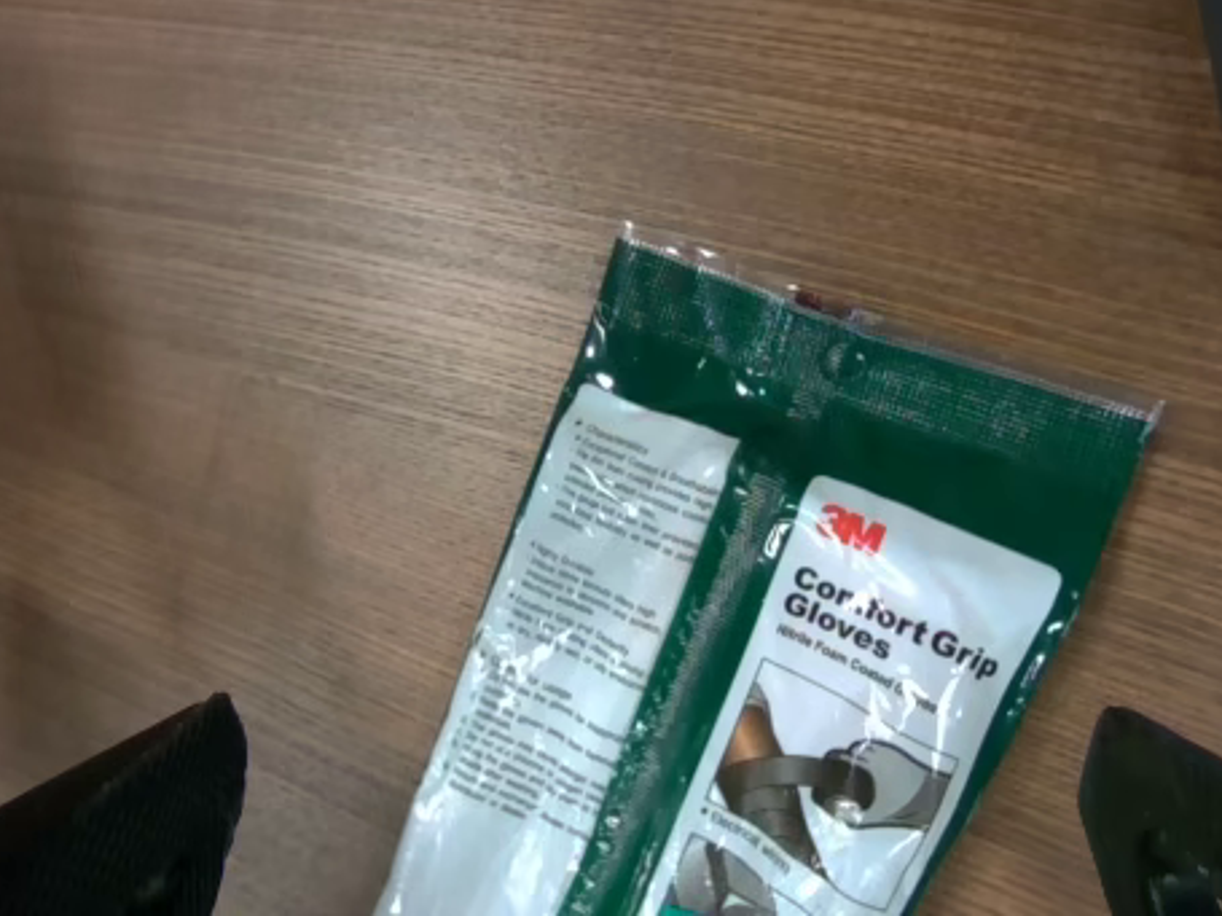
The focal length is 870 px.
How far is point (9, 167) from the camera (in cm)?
31.9
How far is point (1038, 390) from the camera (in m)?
0.206
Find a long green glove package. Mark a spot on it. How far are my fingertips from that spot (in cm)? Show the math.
Where the fingertips would meet: pixel (660, 750), depth ≈ 9.5 cm
Long green glove package: pixel (817, 511), depth ≈ 21.0 cm
Ahead = object depth - fingertip depth = 21.0 - 9.5 = 11.5 cm
Right of the fingertips ≈ 3.8 cm
Down from the fingertips ≈ -1.5 cm
Straight-line distance = √(ahead² + right² + down²) = √(11.5² + 3.8² + (-1.5)²) = 12.2 cm
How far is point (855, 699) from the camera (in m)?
0.203
